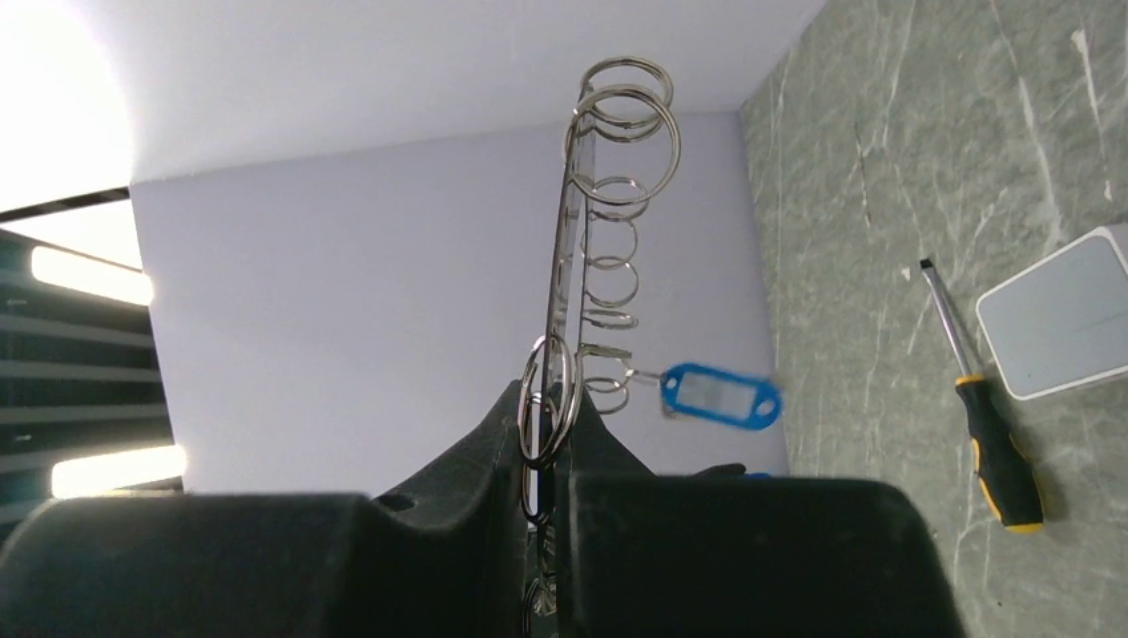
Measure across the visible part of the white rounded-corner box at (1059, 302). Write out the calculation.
True size ≈ 7.2 cm
Opposite edges: (1048, 256), (1081, 385)
Apparent size = √((1081 - 1048)² + (385 - 256)²) = 133 px
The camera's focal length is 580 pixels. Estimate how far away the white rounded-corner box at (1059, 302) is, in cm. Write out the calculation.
Distance from the camera = focal length × true size / apparent size = 580 × 7.2 / 133 = 31.4 cm
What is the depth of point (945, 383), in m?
0.45
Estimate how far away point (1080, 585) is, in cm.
35.0
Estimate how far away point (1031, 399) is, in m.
0.37
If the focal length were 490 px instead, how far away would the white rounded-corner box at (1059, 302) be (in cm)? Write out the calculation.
Distance from the camera = focal length × true size / apparent size = 490 × 7.2 / 133 = 26.5 cm
